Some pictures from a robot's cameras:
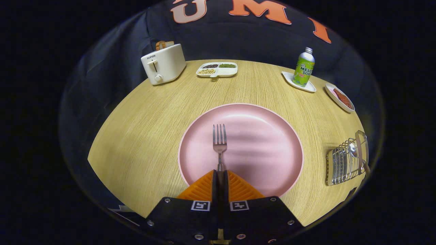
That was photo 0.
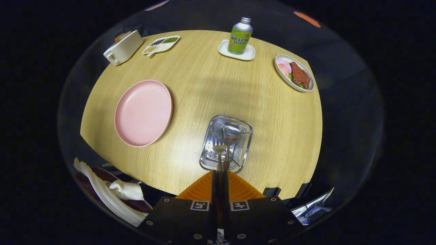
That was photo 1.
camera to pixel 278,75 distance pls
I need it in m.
0.319

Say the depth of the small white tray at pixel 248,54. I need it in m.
0.317

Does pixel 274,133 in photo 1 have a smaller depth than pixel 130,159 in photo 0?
nope

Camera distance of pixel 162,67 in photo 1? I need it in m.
0.284

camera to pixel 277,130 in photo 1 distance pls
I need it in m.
0.282

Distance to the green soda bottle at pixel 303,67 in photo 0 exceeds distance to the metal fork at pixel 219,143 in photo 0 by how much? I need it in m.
0.056

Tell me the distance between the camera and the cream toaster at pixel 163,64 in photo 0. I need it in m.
0.286

